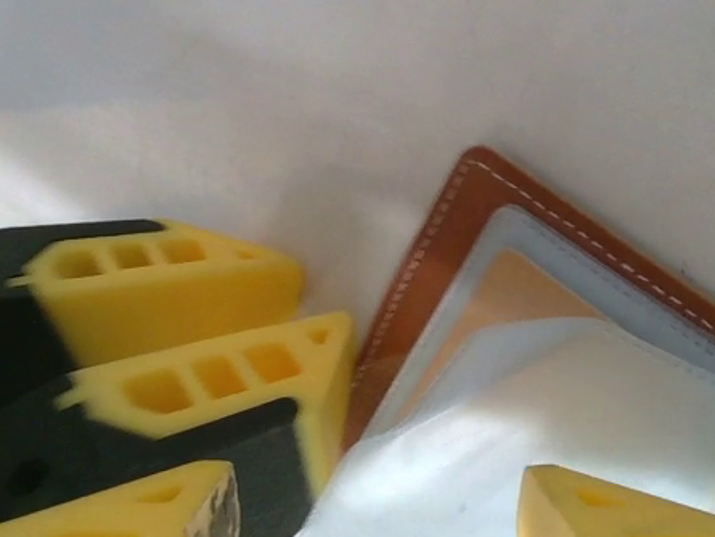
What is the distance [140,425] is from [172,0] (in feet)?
0.39

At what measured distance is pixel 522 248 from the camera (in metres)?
0.12

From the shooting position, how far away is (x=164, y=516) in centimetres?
7.3

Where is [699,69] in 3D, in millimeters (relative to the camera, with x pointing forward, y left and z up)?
(96, -53, 31)

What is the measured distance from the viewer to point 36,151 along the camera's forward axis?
0.24 m

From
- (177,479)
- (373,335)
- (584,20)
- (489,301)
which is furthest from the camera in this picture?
(373,335)

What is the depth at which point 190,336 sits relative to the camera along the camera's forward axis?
15.2 cm

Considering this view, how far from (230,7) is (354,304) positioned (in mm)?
80

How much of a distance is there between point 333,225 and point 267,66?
0.04 m

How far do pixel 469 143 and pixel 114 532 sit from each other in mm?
91

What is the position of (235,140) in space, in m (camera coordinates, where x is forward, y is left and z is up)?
(0.167, 0.032, 0.034)

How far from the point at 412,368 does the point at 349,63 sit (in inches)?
2.75

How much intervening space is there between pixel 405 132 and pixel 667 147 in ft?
0.17

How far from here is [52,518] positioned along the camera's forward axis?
0.07 metres

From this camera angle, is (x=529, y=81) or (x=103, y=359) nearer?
(x=529, y=81)

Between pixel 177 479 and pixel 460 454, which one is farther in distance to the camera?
pixel 460 454

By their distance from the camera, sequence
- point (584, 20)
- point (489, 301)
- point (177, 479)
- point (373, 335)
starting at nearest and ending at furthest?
1. point (177, 479)
2. point (584, 20)
3. point (489, 301)
4. point (373, 335)

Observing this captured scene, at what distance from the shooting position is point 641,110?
0.10 metres

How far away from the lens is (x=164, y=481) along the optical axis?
8.3 centimetres

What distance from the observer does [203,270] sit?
14.8 centimetres

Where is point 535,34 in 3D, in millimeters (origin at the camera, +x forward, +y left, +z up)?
(111, -32, 42)

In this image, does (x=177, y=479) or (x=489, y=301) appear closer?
(x=177, y=479)

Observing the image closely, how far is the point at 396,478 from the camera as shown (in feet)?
0.51
